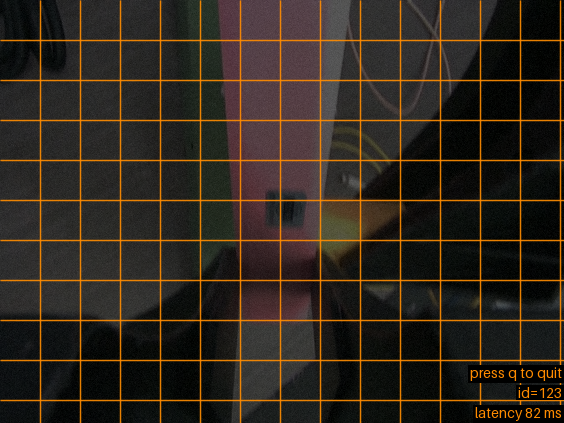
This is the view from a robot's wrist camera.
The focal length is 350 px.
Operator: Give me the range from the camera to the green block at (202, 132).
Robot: 22.7 centimetres
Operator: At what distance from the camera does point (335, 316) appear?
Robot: 8.2 centimetres
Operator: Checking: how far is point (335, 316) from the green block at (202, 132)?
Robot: 17.7 centimetres
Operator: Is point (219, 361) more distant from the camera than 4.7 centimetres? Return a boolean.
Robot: True
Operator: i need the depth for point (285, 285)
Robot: 14.1 centimetres
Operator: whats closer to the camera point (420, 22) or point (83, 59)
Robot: Point (83, 59)
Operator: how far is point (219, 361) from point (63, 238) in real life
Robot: 20.3 centimetres
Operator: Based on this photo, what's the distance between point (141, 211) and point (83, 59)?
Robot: 11.2 centimetres
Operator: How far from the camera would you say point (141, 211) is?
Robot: 25.9 centimetres
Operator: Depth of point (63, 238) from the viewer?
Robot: 24.0 centimetres
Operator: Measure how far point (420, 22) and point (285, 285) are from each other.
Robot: 33.2 centimetres
